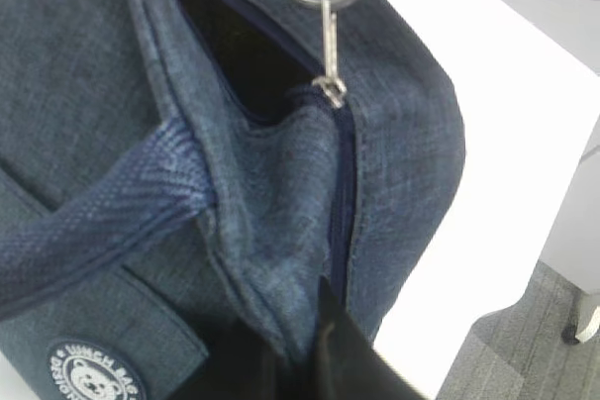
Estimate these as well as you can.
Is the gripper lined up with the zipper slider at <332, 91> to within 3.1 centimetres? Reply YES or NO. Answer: NO
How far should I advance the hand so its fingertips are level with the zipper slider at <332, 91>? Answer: roughly 1.7 centimetres
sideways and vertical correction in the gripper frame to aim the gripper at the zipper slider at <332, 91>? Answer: right: 0.9 centimetres, up: 5.5 centimetres
